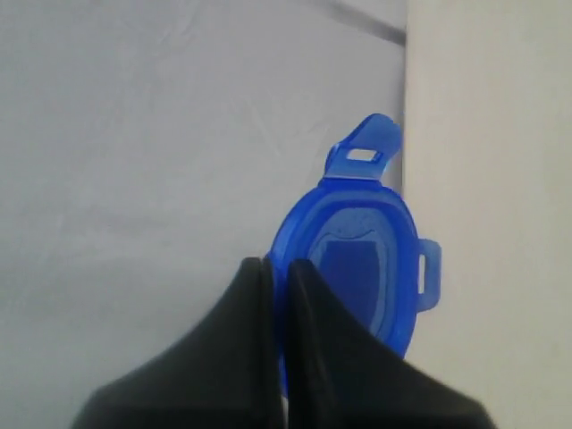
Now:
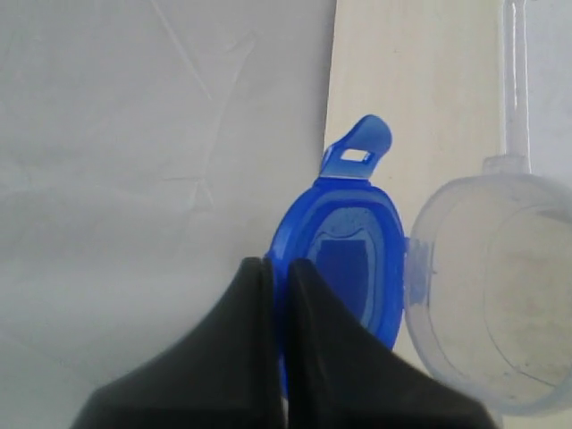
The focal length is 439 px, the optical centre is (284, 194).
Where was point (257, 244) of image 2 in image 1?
hidden
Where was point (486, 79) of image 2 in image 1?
out of view
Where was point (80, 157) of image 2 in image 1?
[176, 217]
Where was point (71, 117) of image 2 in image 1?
[171, 177]
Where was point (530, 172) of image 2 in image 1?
out of view
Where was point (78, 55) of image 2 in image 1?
[182, 119]
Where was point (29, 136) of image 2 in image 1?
[130, 193]
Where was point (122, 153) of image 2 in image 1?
[215, 215]
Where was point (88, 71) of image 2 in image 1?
[190, 135]
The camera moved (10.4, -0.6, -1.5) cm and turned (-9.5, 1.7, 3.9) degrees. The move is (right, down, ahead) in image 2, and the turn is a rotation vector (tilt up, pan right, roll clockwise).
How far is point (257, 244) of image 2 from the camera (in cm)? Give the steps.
Same point in image 1: hidden, so can't triangulate
Estimated depth ~ 61.5 cm
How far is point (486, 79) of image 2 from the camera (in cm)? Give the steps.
Same point in image 1: out of view, so can't triangulate
Estimated depth ~ 38.8 cm
